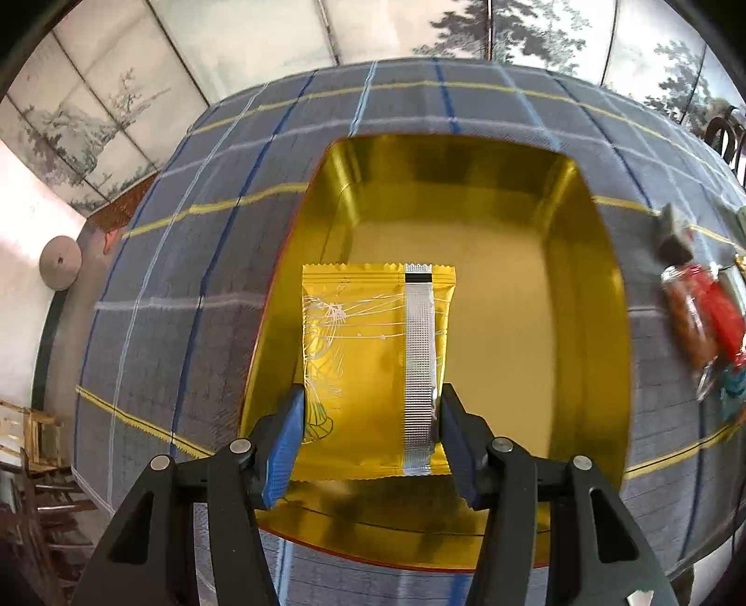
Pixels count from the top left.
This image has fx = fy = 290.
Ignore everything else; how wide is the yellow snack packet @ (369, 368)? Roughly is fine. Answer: 6cm
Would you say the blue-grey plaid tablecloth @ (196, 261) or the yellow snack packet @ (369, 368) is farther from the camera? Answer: The blue-grey plaid tablecloth
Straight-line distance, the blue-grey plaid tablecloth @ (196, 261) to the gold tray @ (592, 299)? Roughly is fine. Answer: 30cm
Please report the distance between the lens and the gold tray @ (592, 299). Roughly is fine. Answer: 13cm
